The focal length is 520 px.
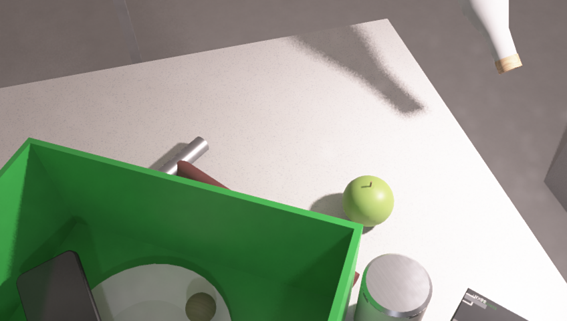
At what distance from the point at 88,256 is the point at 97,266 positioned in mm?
22

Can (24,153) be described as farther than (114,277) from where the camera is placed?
No

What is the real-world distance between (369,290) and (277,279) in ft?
0.505

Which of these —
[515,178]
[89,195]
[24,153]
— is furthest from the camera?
[515,178]

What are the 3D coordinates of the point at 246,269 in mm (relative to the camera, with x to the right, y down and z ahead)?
(-48, 140, 666)

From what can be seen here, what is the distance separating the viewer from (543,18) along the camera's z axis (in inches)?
92.01

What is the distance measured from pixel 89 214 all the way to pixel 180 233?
0.465 ft

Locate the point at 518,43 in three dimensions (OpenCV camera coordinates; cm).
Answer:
(100.8, -50.0, 222.4)

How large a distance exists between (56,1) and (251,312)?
7.711ft

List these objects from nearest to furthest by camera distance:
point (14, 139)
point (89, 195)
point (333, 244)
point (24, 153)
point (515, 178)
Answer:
point (333, 244)
point (24, 153)
point (89, 195)
point (14, 139)
point (515, 178)

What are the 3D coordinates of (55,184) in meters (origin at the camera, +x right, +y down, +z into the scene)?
(-0.290, 0.030, 0.662)

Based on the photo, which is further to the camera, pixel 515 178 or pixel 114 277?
pixel 515 178

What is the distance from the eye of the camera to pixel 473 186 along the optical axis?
75.9 cm

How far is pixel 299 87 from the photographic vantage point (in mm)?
906

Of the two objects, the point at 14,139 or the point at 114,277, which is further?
the point at 14,139

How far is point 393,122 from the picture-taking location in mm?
848

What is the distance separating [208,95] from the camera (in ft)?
2.948

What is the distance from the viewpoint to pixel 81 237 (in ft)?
2.342

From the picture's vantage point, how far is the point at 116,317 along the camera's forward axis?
634mm

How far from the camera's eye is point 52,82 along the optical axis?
929mm

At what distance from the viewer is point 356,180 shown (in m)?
0.696

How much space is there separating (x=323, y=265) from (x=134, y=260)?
0.261 m

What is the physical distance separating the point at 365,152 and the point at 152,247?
348 mm
